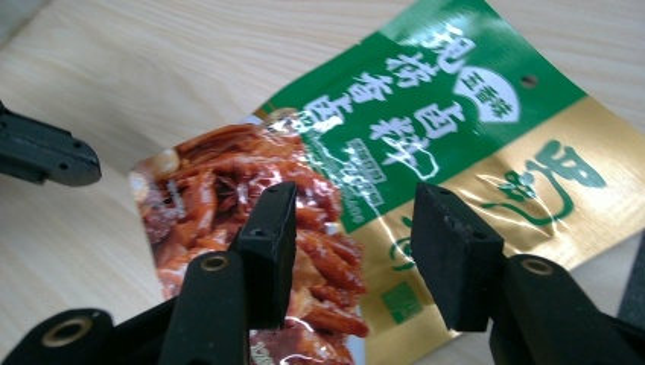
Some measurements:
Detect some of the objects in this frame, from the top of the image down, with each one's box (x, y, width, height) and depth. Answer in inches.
green snack packet: [131, 0, 514, 363], 6.9 in
black plastic part: [411, 182, 93, 150], 3.6 in
black plastic part: [230, 182, 67, 146], 3.4 in
black plastic part: [158, 252, 91, 113], 2.5 in
black plastic part: [502, 256, 140, 109], 2.5 in
black plastic part: [3, 309, 110, 56], 2.5 in

